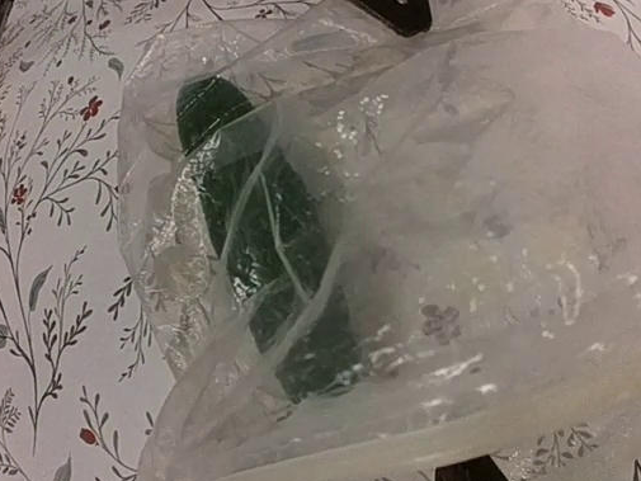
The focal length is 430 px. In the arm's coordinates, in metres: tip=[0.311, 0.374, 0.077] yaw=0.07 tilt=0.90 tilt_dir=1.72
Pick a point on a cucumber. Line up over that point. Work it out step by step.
Cucumber: at (262, 239)
Spot straight below the gripper: (384, 423)
Gap right in the image ≈ -0.049 m
Gap up in the image ≈ 0.076 m
Image right, in the arm's axes = (cos(yaw), sin(yaw)) = (cos(0.07), sin(0.07)) = (0.998, 0.070)
Image up, in the arm's axes = (-sin(yaw), cos(yaw)) = (-0.070, 0.998)
Move = gap right * image right + gap up * image up = -0.049 * (0.998, 0.070) + 0.076 * (-0.070, 0.998) = (-0.054, 0.072) m
Target = tip + move = (0.311, 0.374) + (-0.054, 0.072) = (0.257, 0.446) m
Length of the move = sqrt((-0.054)^2 + 0.072^2) = 0.090 m
Lined up before the move (within 0.02 m)? 0.090 >= 0.02, so no
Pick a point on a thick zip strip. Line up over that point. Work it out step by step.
Thick zip strip: at (460, 437)
Spot straight below the gripper: (384, 423)
Gap right in the image ≈ 0.020 m
Gap up in the image ≈ -0.001 m
Image right, in the arm's axes = (cos(yaw), sin(yaw)) = (cos(0.07), sin(0.07)) = (0.998, 0.070)
Image up, in the arm's axes = (-sin(yaw), cos(yaw)) = (-0.070, 0.998)
Move = gap right * image right + gap up * image up = 0.020 * (0.998, 0.070) + (-0.001) * (-0.070, 0.998) = (0.020, 0.000) m
Target = tip + move = (0.311, 0.374) + (0.020, 0.000) = (0.331, 0.374) m
Length of the move = sqrt(0.020^2 + 0.000^2) = 0.02000 m
Lined up before the move (within 0.02 m)? 0.02000 >= 0.02, so no
